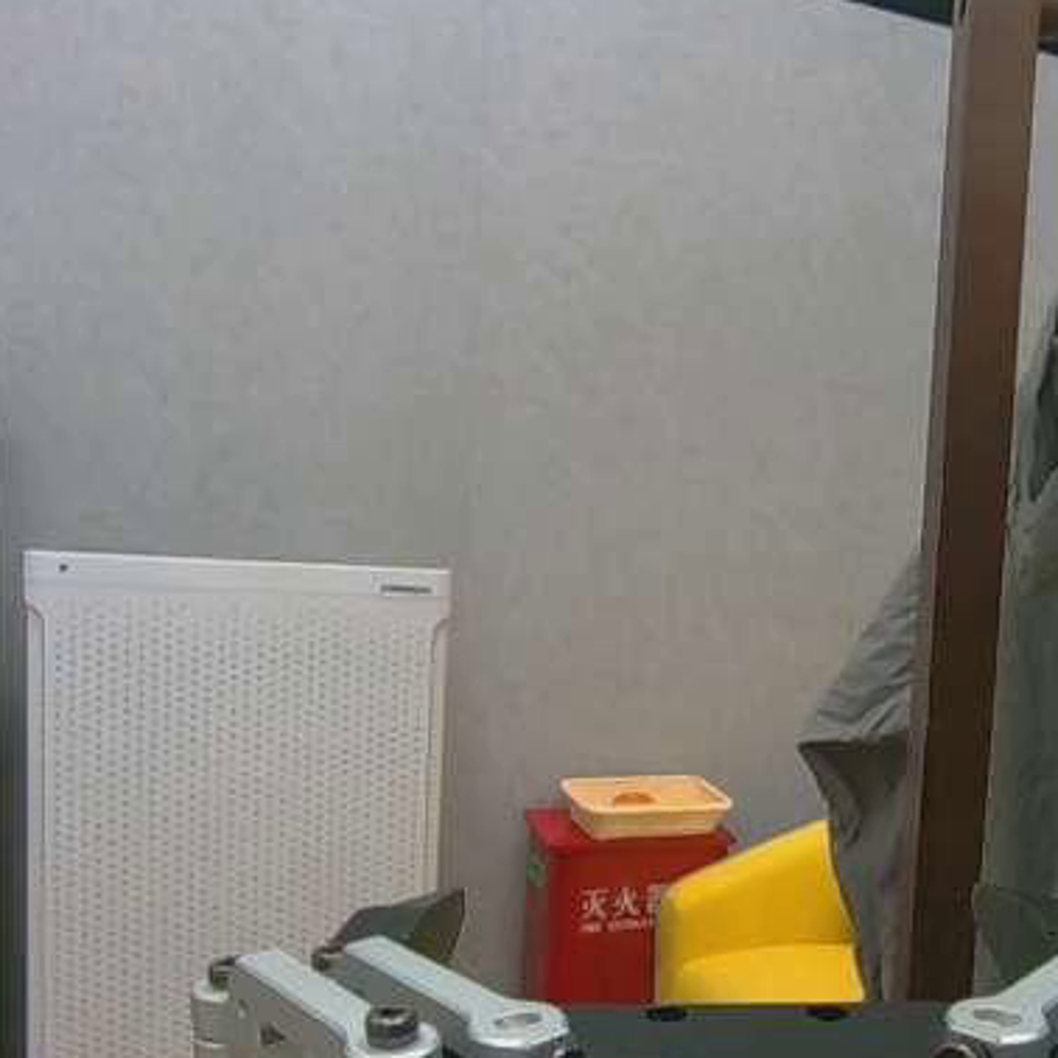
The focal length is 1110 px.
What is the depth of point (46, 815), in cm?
141.2
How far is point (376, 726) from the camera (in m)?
1.593
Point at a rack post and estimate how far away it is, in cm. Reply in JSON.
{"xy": [944, 877], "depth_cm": 70.6}
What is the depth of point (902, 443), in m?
2.241
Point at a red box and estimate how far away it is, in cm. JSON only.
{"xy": [589, 891], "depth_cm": 184.9}
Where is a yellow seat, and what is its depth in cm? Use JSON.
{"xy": [757, 927], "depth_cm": 187.1}
